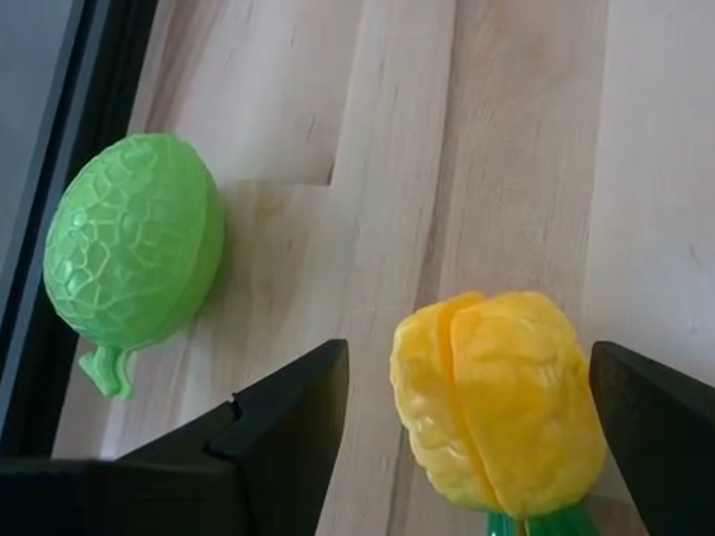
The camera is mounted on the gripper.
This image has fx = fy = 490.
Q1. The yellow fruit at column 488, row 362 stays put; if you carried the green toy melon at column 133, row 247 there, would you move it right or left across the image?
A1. Right.

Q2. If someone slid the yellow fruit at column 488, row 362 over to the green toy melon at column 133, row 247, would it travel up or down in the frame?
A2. Up.

